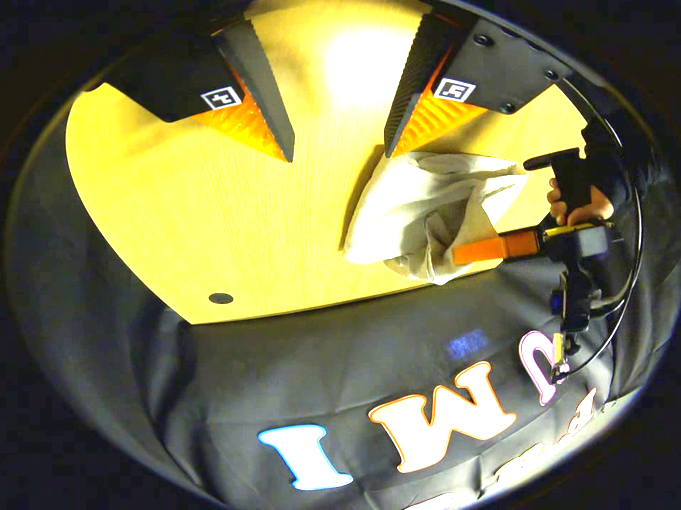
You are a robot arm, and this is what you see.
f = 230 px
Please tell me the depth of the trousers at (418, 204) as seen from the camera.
Approx. 317mm.
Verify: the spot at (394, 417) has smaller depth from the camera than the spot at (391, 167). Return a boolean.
False
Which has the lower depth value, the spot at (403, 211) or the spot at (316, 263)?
The spot at (403, 211).
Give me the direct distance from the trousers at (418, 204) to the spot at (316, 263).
Approx. 227mm.
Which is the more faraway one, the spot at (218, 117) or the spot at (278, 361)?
The spot at (278, 361).
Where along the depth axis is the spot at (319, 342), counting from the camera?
Approx. 547mm.
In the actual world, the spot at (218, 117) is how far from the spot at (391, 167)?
Approx. 209mm.
